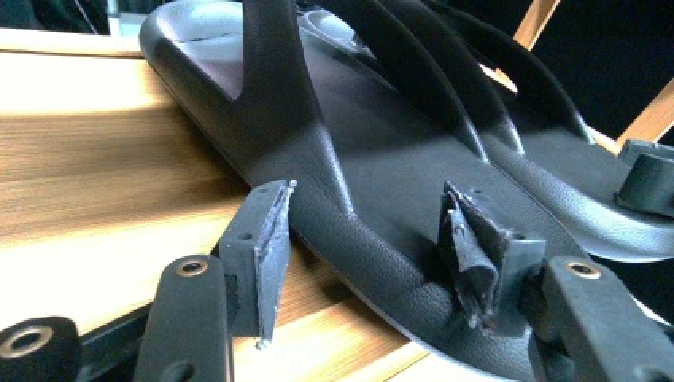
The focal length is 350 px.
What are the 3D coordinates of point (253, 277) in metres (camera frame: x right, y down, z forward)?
(-0.017, 0.017, 0.069)

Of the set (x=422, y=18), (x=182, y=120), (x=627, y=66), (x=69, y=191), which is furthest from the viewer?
(x=627, y=66)

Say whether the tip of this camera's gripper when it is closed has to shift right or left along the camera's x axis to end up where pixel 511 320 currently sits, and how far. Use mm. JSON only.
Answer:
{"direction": "right", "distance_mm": 28}

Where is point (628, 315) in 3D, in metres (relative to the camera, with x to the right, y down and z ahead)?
(0.047, 0.020, 0.055)

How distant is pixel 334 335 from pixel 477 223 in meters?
0.056

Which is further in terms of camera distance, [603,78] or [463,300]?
[603,78]

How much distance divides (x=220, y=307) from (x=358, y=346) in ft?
0.169

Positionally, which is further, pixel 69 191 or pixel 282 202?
pixel 69 191

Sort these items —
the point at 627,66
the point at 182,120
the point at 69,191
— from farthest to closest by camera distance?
the point at 627,66
the point at 182,120
the point at 69,191

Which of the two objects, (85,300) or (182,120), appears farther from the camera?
(182,120)

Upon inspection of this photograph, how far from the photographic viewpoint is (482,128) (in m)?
0.179

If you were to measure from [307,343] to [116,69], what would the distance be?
0.586 feet

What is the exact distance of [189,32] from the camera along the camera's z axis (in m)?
0.194

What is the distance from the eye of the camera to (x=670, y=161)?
0.146m

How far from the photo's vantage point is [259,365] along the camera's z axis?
0.081m

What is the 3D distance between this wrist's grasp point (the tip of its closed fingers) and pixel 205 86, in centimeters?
8.1

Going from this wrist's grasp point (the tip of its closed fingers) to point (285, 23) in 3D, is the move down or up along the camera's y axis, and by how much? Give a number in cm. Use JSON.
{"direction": "up", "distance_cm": 6.3}

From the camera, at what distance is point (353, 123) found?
0.163 metres

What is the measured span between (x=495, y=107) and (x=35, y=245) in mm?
196

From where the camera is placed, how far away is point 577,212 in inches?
5.88

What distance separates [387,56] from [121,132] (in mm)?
133

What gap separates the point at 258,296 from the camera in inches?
2.78

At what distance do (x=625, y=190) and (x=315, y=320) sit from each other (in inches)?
6.03

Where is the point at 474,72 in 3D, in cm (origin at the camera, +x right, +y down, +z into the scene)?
(7.4, -6.4, 18.5)

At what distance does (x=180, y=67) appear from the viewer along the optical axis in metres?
0.151

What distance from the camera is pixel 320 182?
98 millimetres

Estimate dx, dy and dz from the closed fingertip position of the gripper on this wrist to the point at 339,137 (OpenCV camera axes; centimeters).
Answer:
(-0.9, -3.0, 3.5)
